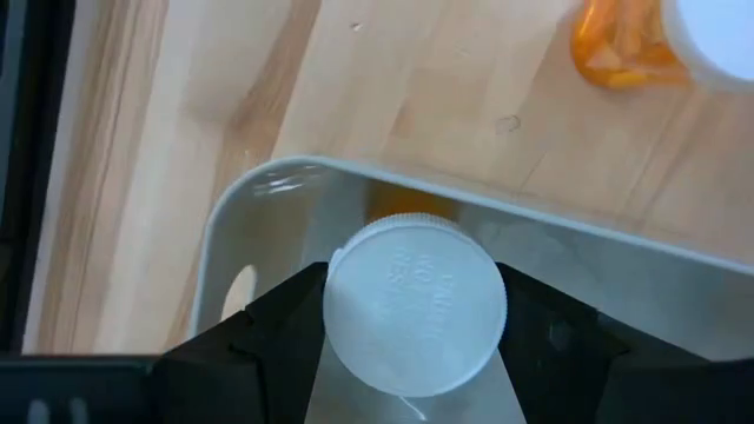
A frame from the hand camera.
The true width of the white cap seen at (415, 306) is 1.7 inches.
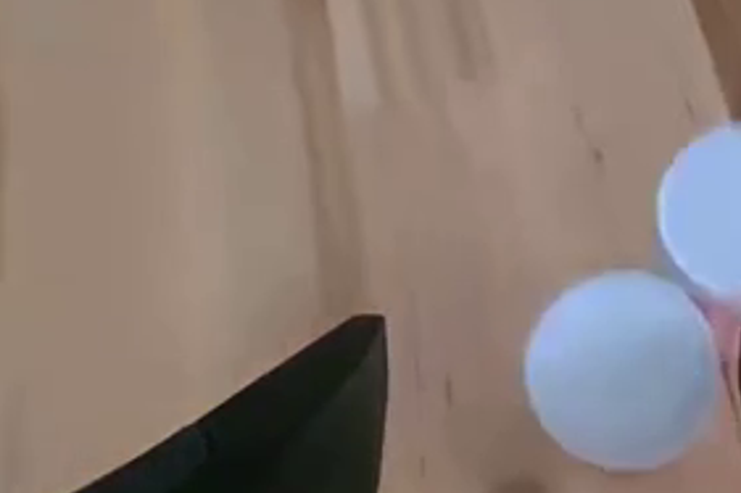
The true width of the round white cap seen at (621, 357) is 1.0 inches.
